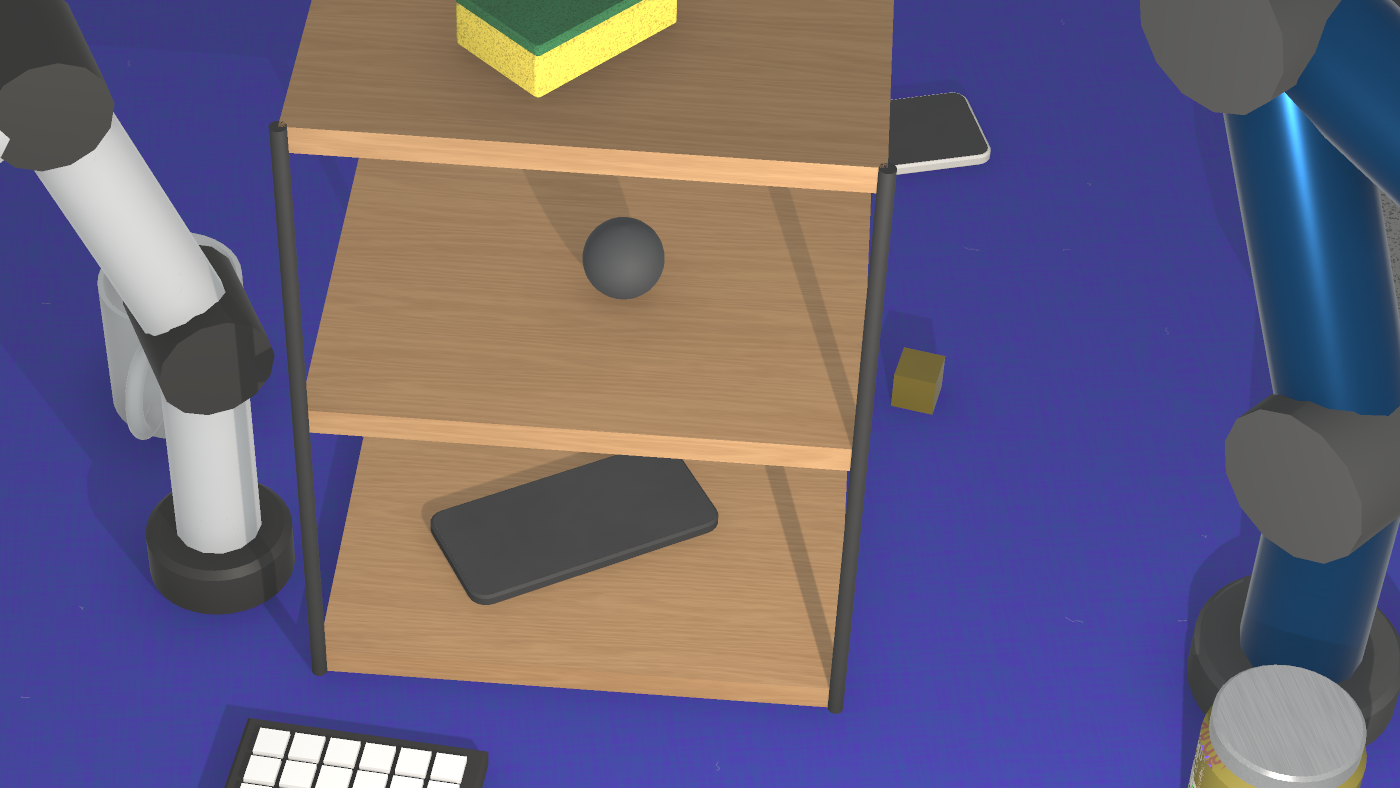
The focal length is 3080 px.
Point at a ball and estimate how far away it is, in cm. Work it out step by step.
Position in the image: (623, 258)
Opposite edges: (583, 258), (664, 258)
Size in the image = 664 - 583 = 81 px
Actual size ≈ 4.2 cm
Distance = focal length × actual size / size in the image = 3080 × 4.2 / 81 = 159.7 cm
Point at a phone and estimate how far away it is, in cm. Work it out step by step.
Position in the image: (571, 524)
Opposite edges: (449, 562), (697, 481)
Size in the image = √((697 - 449)² + (562 - 481)²) = 261 px
Actual size ≈ 15.2 cm
Distance = focal length × actual size / size in the image = 3080 × 15.2 / 261 = 179.4 cm
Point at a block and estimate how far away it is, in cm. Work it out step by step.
Position in the image: (918, 380)
Opposite edges: (911, 409), (924, 352)
Size in the image = √((924 - 911)² + (409 - 352)²) = 58 px
Actual size ≈ 3.5 cm
Distance = focal length × actual size / size in the image = 3080 × 3.5 / 58 = 185.9 cm
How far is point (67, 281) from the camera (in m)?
1.90
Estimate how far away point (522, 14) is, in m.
1.44
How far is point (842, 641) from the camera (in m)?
1.63
